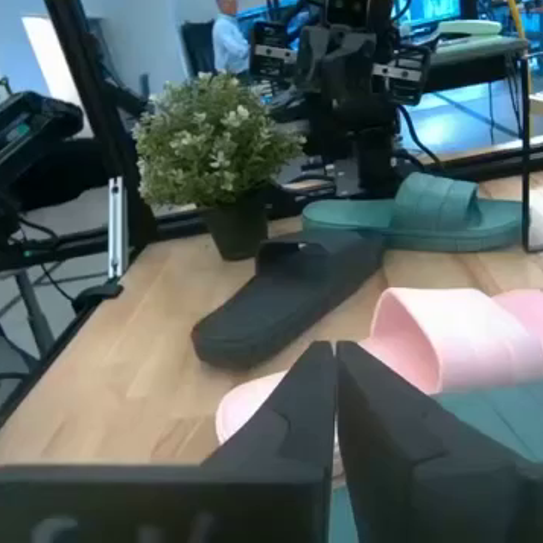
1. Turn this photo upside down. Is the gripper then to the left or right of the teal slide at [437, 218]?
Right
2. After turning the image 90 degrees counterclockwise, is the teal slide at [437, 218] below or above the black slide at [318, 262]?
Above
